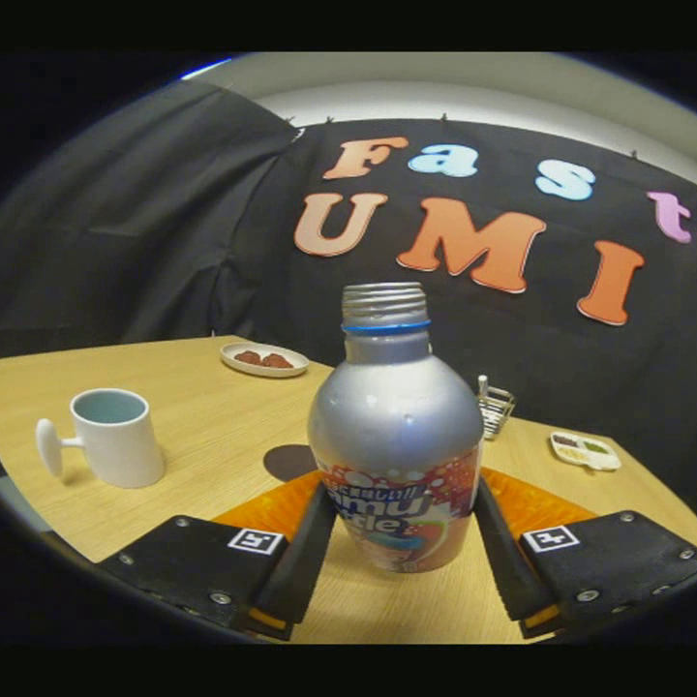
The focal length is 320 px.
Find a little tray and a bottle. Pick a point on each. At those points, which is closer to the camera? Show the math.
Little tray: pixel (584, 451), depth: about 60.5 cm
Bottle: pixel (394, 436), depth: about 9.2 cm
Depths: 9.2 < 60.5
Closer to the camera: bottle
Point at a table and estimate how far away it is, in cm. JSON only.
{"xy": [201, 417], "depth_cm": 40.1}
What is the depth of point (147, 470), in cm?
21.6
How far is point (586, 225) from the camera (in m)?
0.681
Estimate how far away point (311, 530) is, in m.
0.093
